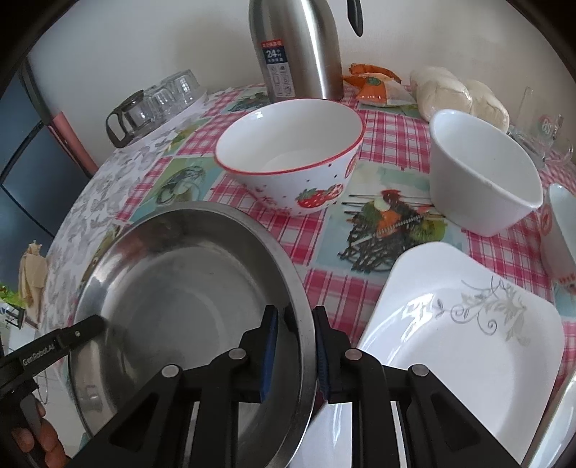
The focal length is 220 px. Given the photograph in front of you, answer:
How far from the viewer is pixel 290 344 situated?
11.7 centimetres

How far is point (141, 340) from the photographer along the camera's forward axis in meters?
0.15

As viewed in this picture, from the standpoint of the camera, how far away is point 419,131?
210 mm

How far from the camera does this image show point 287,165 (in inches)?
8.08

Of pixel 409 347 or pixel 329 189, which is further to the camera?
pixel 329 189

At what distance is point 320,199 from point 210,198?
0.399 feet

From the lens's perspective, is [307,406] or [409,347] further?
[409,347]

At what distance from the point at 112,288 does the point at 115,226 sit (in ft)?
0.40

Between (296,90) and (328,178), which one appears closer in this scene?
(328,178)

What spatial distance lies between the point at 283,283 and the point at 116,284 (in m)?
0.18

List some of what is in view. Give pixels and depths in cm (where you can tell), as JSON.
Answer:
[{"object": "orange packet", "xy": [374, 83], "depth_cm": 22.2}, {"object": "steel thermos jug", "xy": [298, 50]}, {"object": "round steel basin", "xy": [187, 288], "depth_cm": 16.0}, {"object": "glass mug", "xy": [547, 136]}, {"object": "square white plate", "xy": [460, 341], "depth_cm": 10.1}, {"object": "strawberry-print bowl", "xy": [288, 154], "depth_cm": 20.9}]

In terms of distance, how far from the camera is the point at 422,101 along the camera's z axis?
195 millimetres

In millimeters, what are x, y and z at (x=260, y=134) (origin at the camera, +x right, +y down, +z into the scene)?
(-29, -112, 185)

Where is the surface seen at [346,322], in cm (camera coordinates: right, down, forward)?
(3.4, 4.3, 13.2)

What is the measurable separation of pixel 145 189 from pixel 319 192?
262 millimetres

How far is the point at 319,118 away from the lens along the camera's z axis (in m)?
0.17

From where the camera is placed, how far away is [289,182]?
12.6 cm

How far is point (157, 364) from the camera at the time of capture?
0.13m
